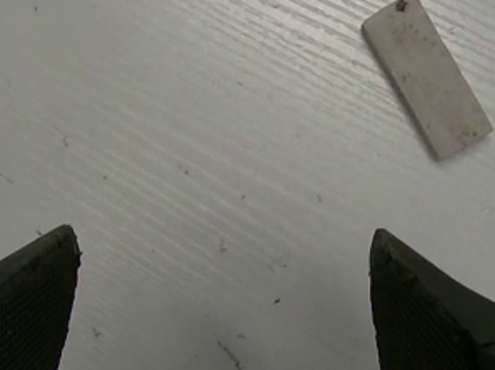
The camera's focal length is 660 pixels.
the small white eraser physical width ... 20 mm
